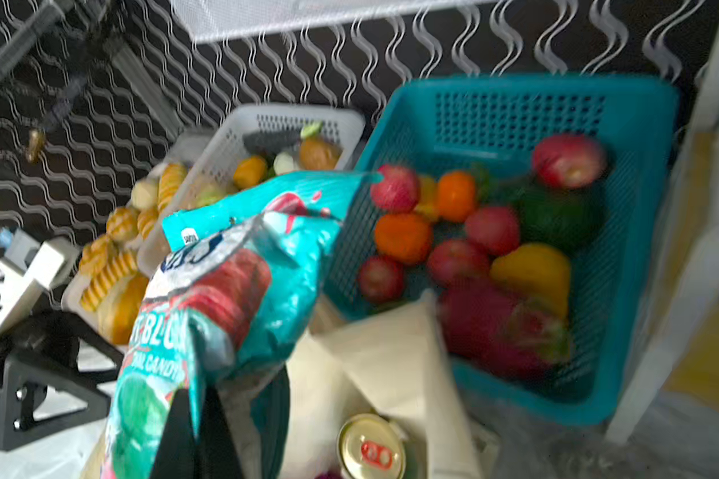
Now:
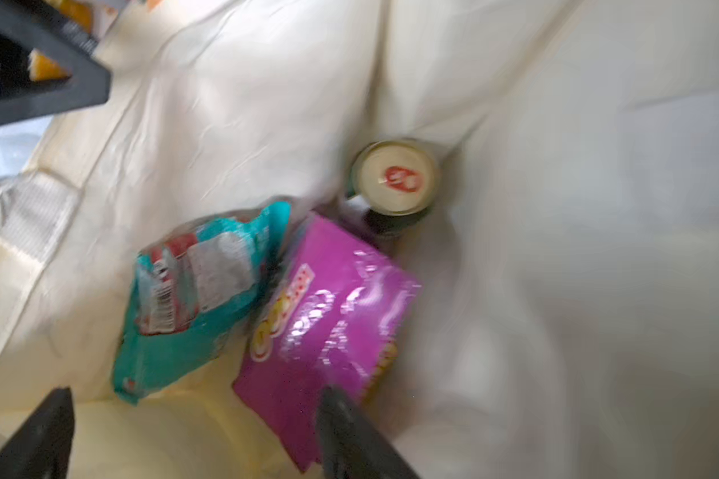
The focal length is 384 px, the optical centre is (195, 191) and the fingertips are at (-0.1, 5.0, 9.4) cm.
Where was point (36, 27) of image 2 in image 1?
[70, 380]
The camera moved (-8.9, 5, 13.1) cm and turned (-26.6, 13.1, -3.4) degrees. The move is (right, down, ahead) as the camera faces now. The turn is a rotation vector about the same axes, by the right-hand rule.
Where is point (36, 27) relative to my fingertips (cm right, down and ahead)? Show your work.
Same point in image 1: (70, 380)
Lens distortion: small, but non-square pixels can throw off triangulation
Depth ~ 15.2 cm
Right of the camera ~ -6.3 cm
Down from the camera ~ -6.1 cm
Offset = (right, down, depth) - fingertips = (-6.3, -6.1, 15.2) - (-0.1, 5.0, 9.4) = (-6.2, -11.1, 5.8) cm
If I closed now, would that point be between the fingertips? no
